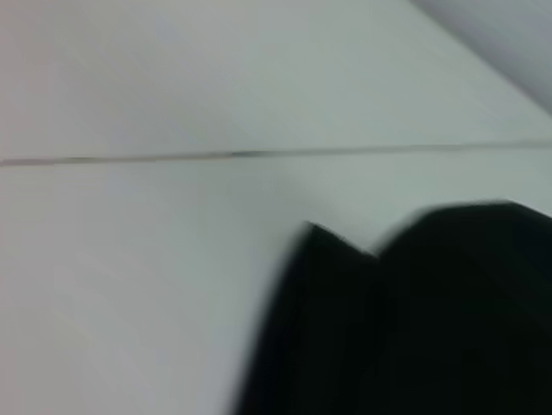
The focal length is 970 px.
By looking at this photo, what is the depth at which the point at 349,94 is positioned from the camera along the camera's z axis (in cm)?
65.3

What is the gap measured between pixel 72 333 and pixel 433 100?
45.3 centimetres

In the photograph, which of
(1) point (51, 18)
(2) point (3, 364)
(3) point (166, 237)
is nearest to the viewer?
(2) point (3, 364)

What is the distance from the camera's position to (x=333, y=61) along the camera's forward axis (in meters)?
0.690

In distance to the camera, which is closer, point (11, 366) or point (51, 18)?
point (11, 366)

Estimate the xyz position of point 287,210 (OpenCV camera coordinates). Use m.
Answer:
(0.005, 0.002, 0.482)

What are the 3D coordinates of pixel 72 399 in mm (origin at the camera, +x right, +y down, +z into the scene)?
(-65, 61, 315)

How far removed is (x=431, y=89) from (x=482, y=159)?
3.69 inches

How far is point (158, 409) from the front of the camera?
32.8cm

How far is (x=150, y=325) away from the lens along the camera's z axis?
36.2 cm

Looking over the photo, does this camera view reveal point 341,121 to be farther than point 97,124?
Yes

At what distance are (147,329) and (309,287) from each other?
0.280ft

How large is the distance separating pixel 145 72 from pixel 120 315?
0.674 ft

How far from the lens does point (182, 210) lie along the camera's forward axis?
43.7 cm

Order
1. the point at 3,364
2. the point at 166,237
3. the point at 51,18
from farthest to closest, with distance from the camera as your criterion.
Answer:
the point at 51,18 > the point at 166,237 > the point at 3,364

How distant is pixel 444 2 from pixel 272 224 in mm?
531

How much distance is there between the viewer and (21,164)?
406 mm

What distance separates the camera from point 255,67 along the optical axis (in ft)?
2.006

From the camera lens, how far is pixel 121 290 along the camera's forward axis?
371 mm

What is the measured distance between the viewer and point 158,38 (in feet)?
1.882

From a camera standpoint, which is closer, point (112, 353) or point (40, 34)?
point (112, 353)

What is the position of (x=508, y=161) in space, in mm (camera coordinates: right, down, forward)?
(171, -34, 703)

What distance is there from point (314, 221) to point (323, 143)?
0.092 m
